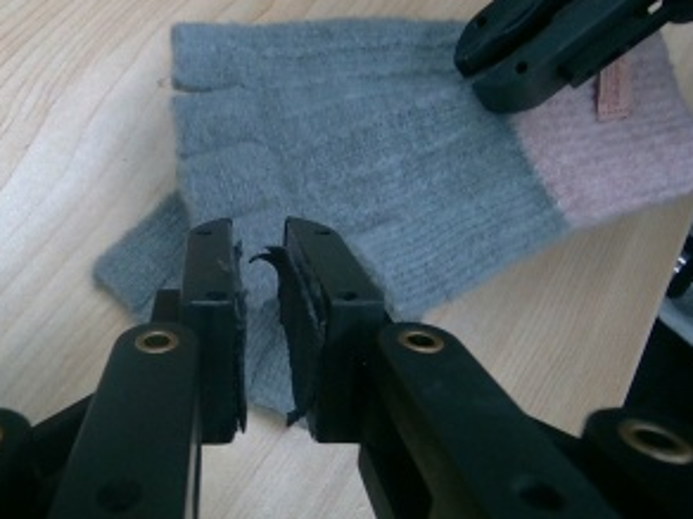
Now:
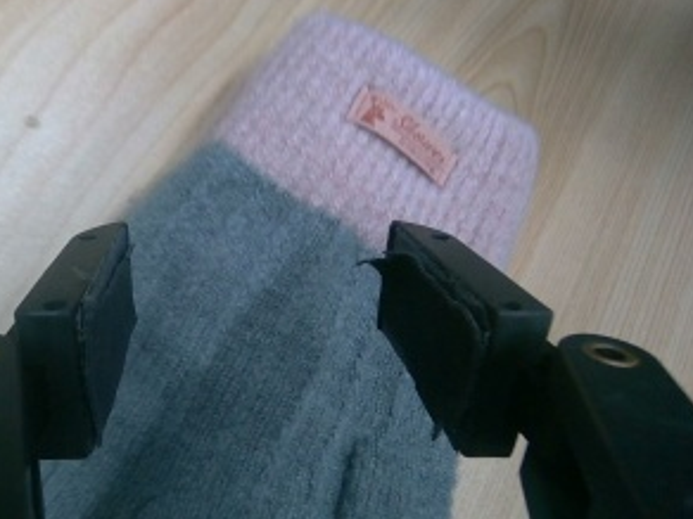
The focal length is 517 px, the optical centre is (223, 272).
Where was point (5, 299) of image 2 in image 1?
[145, 197]
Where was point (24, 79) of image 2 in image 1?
[156, 55]
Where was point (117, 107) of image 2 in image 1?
hidden
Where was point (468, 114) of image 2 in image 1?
moved
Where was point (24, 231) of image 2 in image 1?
[158, 153]
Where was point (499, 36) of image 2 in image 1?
hidden
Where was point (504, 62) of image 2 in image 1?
hidden
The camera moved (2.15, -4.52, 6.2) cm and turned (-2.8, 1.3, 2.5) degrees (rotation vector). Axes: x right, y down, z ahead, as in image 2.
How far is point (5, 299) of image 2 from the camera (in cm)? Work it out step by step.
In image 1: (145, 197)
Lens distortion: small
With the camera's turn undone = (145, 197) rotated by (2.8, -1.3, -2.5) degrees = (128, 174)
Shift in y = 174 - 299 = -125 px
Pixels from centre = 174 - 272 = -98 px
Depth = (focal length · move down - pixels from centre · move ahead) / shift = (517 · (-4.52) - (-98) · 6.2) / (-125) = (-2336.84 - (-607.6)) / (-125) = -1729.24 / (-125) = 13.8 cm
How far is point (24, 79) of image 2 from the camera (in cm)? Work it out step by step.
In image 1: (156, 55)
Lens distortion: small
With the camera's turn undone = (156, 55) rotated by (2.8, -1.3, -2.5) degrees = (132, 27)
Shift in x = 132 - 24 = 108 px
Pixels from centre = 132 - 223 = -91 px
Depth = (focal length · move right - pixels from centre · move ahead) / shift = (517 · 2.15 - (-91) · 6.2) / 108 = (1111.55 - (-564.2)) / 108 = 1675.75 / 108 = 15.5 cm
